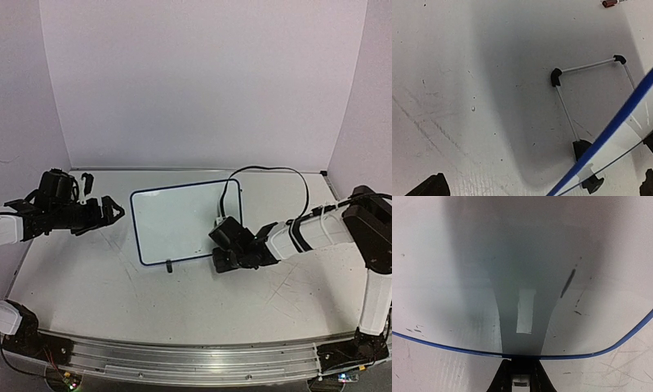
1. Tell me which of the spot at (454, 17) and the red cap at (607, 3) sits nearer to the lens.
the spot at (454, 17)
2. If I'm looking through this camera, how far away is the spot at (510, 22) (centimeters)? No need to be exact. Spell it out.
thirty centimetres
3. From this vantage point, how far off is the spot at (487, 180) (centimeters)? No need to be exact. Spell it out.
twenty-four centimetres
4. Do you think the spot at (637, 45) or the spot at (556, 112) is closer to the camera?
the spot at (556, 112)
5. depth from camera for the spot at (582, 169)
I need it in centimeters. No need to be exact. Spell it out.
eighteen centimetres
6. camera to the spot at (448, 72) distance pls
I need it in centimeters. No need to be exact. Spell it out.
twenty-five centimetres
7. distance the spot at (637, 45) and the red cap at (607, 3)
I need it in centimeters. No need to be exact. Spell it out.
eleven centimetres
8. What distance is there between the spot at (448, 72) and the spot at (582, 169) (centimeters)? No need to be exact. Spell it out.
seventeen centimetres
